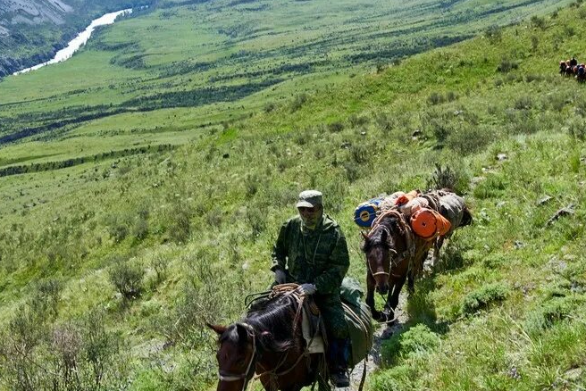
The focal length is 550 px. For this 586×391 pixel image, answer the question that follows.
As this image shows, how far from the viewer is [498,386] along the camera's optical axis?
5894mm

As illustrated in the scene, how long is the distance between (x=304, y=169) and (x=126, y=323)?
11798 millimetres

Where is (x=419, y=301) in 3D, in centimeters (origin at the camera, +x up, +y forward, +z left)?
(-179, 969, -212)

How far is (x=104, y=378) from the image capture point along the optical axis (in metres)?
9.78

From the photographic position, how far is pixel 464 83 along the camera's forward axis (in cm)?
3300

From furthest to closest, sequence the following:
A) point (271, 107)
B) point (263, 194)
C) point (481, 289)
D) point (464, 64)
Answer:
point (271, 107) > point (464, 64) > point (263, 194) > point (481, 289)

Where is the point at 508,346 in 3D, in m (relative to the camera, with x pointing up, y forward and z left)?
(-1.74, 6.68, -2.47)

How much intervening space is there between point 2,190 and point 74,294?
51873 millimetres

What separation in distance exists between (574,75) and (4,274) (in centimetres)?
2792

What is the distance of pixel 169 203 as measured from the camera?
994 inches

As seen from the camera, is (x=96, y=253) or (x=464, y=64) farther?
(x=464, y=64)

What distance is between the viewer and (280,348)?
241 inches

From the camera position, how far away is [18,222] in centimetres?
3496

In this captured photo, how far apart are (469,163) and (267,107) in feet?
98.7

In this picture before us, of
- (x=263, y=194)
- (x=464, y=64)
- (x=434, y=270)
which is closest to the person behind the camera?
(x=434, y=270)

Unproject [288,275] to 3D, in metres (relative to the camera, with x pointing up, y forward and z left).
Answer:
(-1.04, 7.34, 0.08)

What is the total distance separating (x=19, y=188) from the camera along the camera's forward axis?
59.8 m

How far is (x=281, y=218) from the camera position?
17.7 metres

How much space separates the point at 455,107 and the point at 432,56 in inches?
484

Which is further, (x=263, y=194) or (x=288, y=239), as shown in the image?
(x=263, y=194)

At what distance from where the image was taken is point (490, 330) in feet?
24.3

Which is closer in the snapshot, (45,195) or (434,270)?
(434,270)

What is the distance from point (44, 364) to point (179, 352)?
9.98ft
